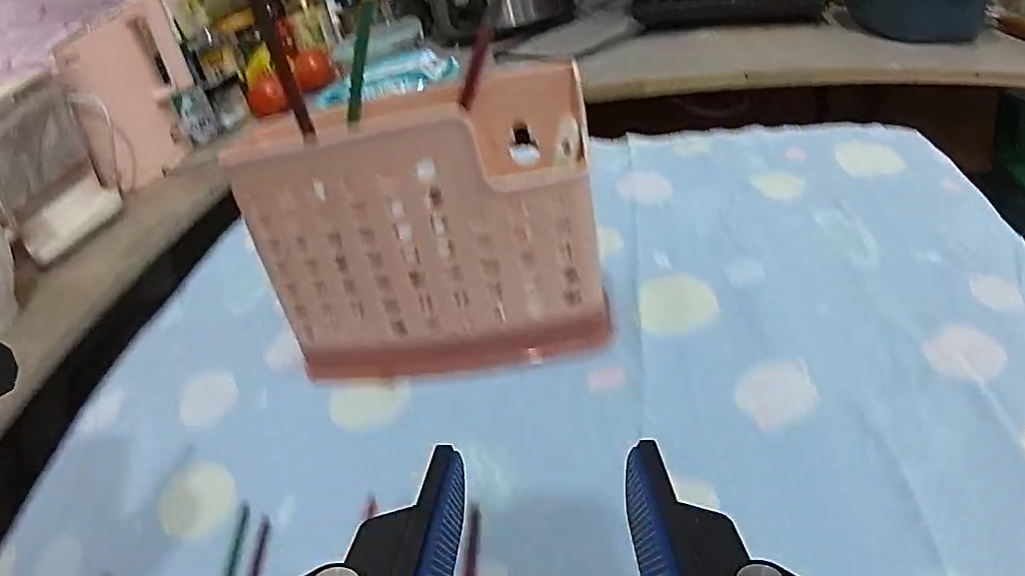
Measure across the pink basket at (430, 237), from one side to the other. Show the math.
Physical size ≈ 15.6 cm
Opposite edges: (394, 97), (457, 370)
Size in pixels = √((457 − 394)² + (370 − 97)²) = 280 px
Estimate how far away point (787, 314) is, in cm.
33.0
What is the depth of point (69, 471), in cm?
33.0
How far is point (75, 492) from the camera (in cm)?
31.3
